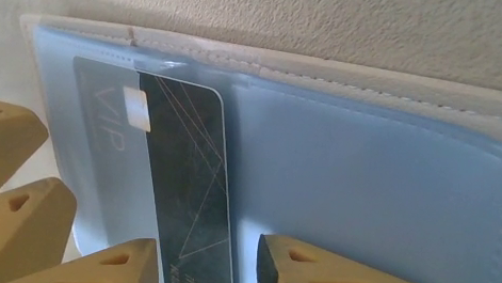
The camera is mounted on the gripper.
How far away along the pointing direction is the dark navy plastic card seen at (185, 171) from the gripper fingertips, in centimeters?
1.8
